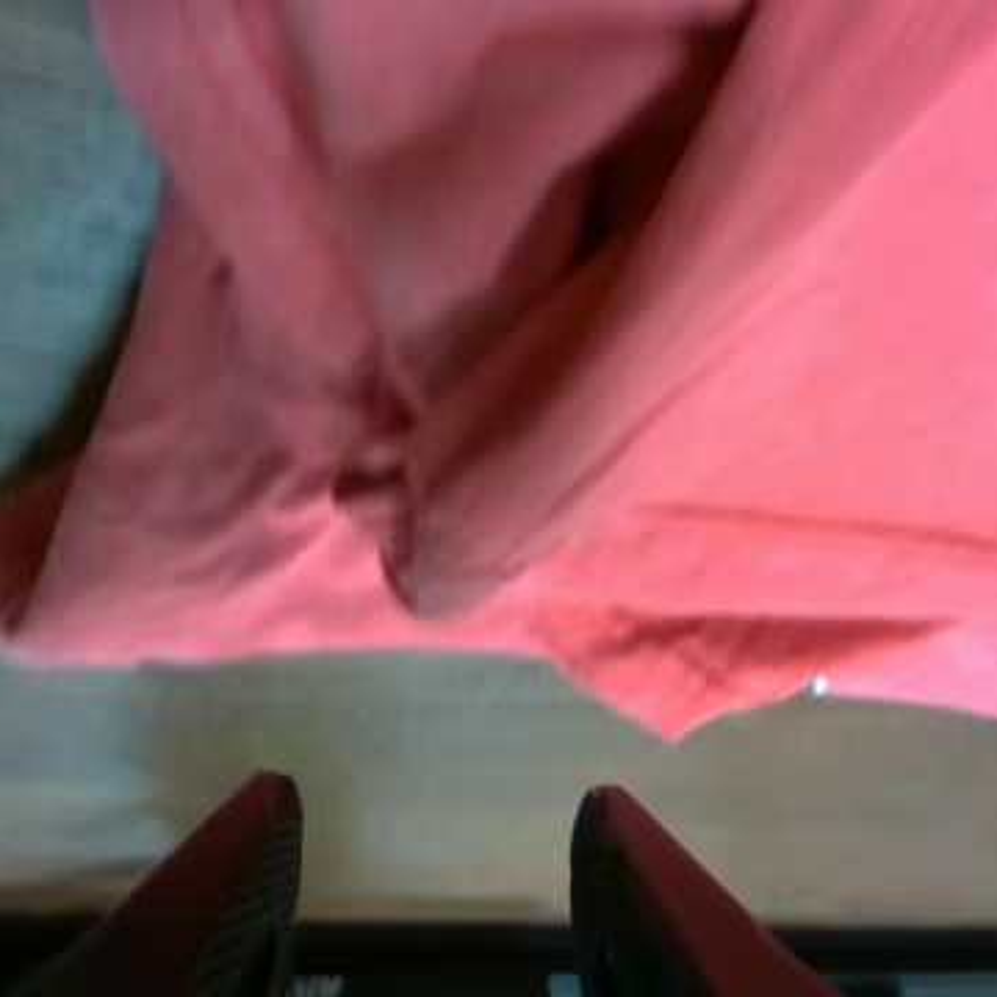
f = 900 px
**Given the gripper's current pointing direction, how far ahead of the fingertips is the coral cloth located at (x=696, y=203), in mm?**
The approach depth from the fingertips to the coral cloth located at (x=696, y=203) is about 49 mm.

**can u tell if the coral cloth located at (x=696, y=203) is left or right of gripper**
Aligning the TCP with the coral cloth located at (x=696, y=203) requires a shift to the right.

